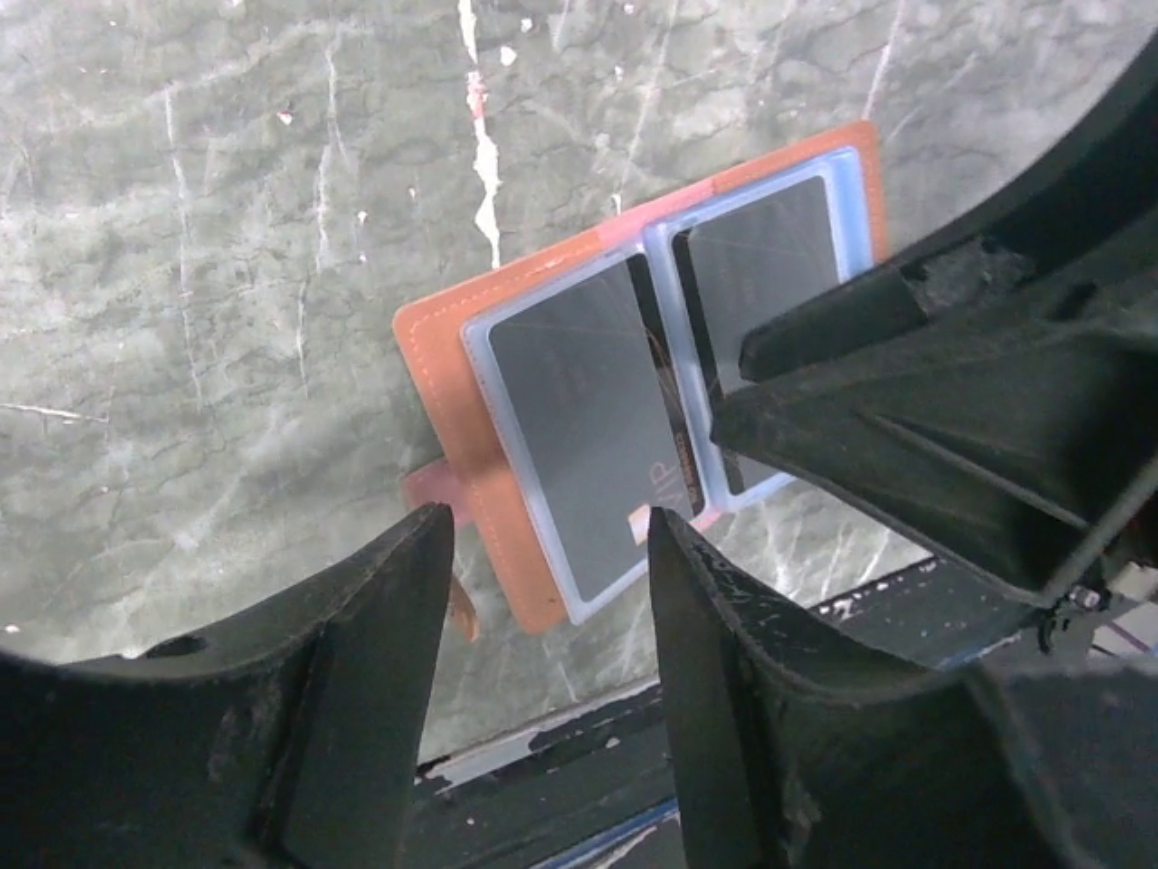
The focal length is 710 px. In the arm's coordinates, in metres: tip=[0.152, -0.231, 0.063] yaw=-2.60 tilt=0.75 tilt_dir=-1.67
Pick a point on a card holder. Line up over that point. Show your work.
Card holder: at (569, 370)
Going straight down, the gripper lands at: (491, 458)
Error right in the image ~ 0.021 m
Error up in the image ~ 0.023 m
Image right, in the arm's axes = (cos(yaw), sin(yaw)) = (cos(-2.60), sin(-2.60)) = (-0.857, -0.516)
Image up, in the arm's axes = (-sin(yaw), cos(yaw)) = (0.516, -0.857)
Move = error right * image right + error up * image up = 0.021 * (-0.857, -0.516) + 0.023 * (0.516, -0.857) = (-0.006, -0.031) m
Goal = tip + move = (0.152, -0.231) + (-0.006, -0.031) = (0.146, -0.262) m
Distance to move = sqrt((-0.006)**2 + (-0.031)**2) = 0.032 m
Lined up to begin with (within 0.02 m)? 0.032 >= 0.02, so no
